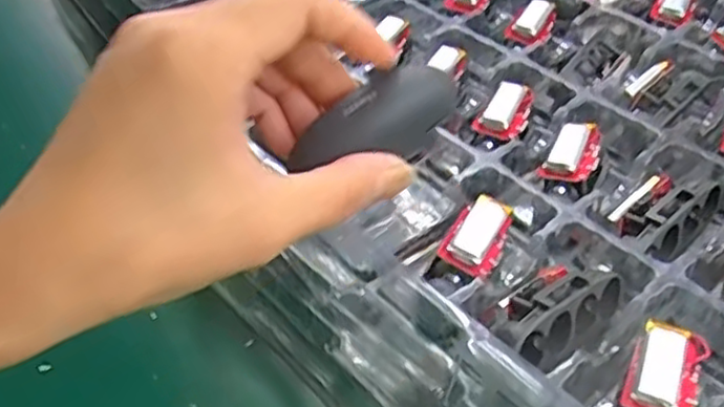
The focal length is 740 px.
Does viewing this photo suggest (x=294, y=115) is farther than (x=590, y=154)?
No

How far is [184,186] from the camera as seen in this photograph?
7.88 inches

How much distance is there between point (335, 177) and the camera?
0.230m

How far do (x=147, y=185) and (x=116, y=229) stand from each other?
14mm

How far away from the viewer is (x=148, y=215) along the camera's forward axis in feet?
0.643

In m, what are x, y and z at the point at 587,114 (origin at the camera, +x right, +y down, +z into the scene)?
(0.103, -0.041, 0.338)

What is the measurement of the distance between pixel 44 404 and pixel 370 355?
15.5 centimetres

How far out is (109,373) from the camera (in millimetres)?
344

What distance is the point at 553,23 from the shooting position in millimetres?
405

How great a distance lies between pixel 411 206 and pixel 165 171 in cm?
18.8

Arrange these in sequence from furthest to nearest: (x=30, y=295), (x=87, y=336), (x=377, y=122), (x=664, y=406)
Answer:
1. (x=87, y=336)
2. (x=377, y=122)
3. (x=664, y=406)
4. (x=30, y=295)

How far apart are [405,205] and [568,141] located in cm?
8.7

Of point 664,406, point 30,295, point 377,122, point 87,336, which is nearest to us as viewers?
point 30,295

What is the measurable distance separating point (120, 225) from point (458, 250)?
0.130 m

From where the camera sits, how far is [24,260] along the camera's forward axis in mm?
196

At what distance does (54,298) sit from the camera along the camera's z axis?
19.8 cm

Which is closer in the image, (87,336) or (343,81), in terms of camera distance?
(343,81)

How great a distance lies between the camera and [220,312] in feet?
1.202

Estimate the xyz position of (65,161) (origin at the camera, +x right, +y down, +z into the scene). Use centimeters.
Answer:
(-8.2, -1.2, 20.4)

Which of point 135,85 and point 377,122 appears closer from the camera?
point 135,85

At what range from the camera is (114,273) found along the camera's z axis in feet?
0.652

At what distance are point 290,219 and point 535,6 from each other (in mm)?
245

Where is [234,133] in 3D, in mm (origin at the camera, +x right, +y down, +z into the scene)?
(-36, -20, 207)
